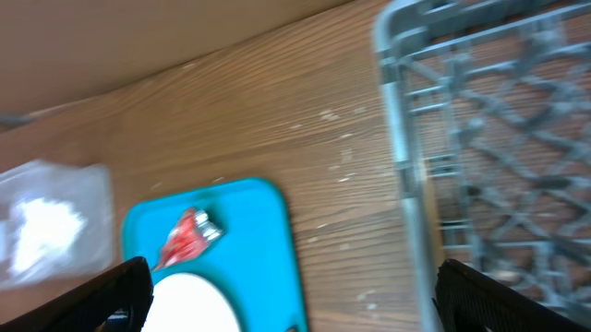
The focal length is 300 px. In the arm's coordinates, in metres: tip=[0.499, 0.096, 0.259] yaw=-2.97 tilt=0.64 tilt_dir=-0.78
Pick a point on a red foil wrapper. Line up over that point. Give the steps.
Red foil wrapper: at (196, 231)
Spot straight below the gripper: (387, 214)
Error right in the picture ≈ -0.239 m
Error up in the picture ≈ -0.030 m
Picture right, in the arm's axes = (cos(yaw), sin(yaw)) = (cos(-2.97), sin(-2.97)) = (-0.985, -0.171)
Picture up, in the arm's axes = (-sin(yaw), cos(yaw)) = (0.171, -0.985)
Move = error right * picture right + error up * picture up = -0.239 * (-0.985, -0.171) + (-0.030) * (0.171, -0.985) = (0.230, 0.070) m
Target = tip + move = (0.499, 0.096) + (0.230, 0.070) = (0.729, 0.166) m
Distance to move = sqrt(0.230^2 + 0.070^2) = 0.240 m
Already lined up (within 0.02 m)? 0.240 >= 0.02, so no
